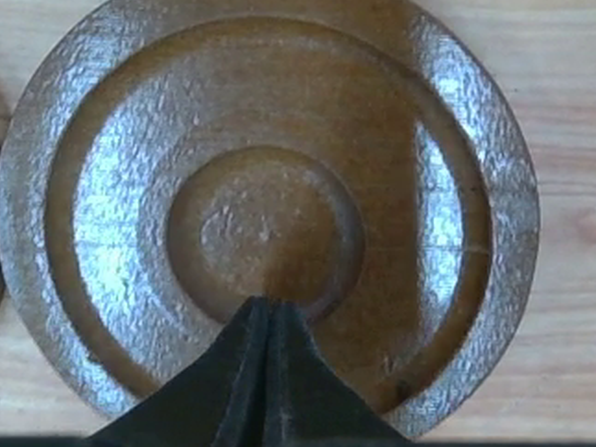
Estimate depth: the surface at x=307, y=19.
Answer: 5.2 inches
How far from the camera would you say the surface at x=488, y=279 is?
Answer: 5.6 inches
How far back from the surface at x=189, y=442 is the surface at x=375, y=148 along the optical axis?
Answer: 2.4 inches
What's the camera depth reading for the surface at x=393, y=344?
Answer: 5.8 inches
